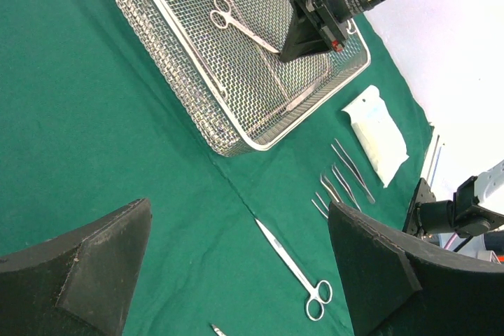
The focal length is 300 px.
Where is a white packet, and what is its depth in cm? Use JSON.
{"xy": [374, 126], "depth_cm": 52.8}
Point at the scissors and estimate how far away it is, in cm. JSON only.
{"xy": [323, 301], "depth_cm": 40.1}
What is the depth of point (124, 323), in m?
0.119
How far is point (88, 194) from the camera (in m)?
0.264
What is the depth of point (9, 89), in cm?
24.6
